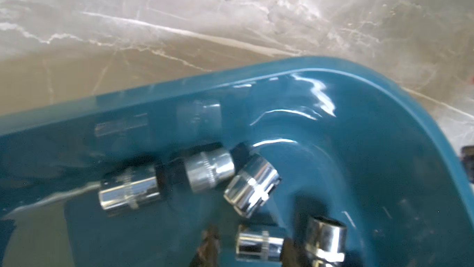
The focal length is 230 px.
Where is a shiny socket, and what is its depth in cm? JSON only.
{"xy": [256, 181], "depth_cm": 11.5}
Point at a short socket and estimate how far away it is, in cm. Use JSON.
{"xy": [209, 166], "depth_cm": 11.4}
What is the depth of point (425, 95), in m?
0.15
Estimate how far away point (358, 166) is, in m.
0.12
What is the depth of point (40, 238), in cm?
11.2
